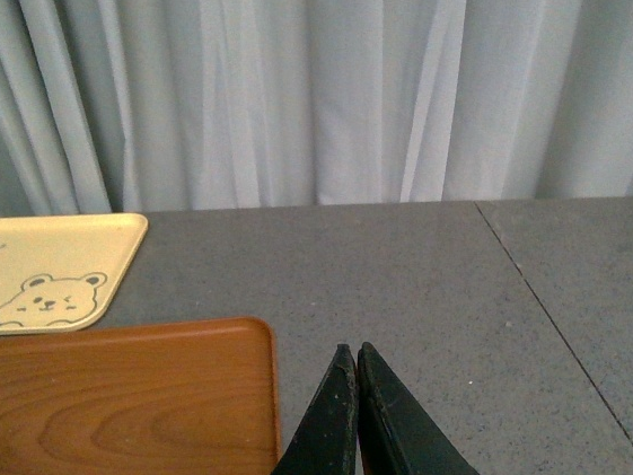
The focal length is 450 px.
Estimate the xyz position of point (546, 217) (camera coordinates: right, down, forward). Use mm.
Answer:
(324, -29, 629)

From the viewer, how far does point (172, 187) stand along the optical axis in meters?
0.658

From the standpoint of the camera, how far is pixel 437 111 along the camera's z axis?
57.2 centimetres

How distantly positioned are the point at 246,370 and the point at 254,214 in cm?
29.4

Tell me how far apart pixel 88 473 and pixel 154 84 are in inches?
17.73

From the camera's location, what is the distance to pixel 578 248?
561 mm

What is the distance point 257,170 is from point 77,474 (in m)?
0.425

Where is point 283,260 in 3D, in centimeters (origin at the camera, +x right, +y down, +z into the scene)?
(-4.0, 2.8, 54.8)

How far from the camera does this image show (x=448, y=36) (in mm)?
515

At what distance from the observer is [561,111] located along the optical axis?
0.633 meters

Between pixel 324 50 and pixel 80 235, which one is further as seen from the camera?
pixel 80 235

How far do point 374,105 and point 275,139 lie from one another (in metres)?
0.141

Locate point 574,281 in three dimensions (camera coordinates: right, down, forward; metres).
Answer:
(0.294, 0.050, 0.504)

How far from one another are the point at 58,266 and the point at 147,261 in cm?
10.6

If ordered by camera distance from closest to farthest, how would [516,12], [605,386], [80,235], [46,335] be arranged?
[605,386]
[46,335]
[516,12]
[80,235]

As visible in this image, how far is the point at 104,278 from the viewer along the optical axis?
0.518m

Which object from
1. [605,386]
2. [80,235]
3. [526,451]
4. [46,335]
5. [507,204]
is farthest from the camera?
[507,204]

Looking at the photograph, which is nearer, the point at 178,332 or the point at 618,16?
the point at 178,332

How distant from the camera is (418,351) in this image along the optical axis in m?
0.415

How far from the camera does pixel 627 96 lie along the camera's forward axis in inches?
22.91

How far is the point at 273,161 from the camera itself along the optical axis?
24.85 inches

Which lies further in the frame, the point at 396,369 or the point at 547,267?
the point at 547,267

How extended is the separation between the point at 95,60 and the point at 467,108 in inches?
18.53
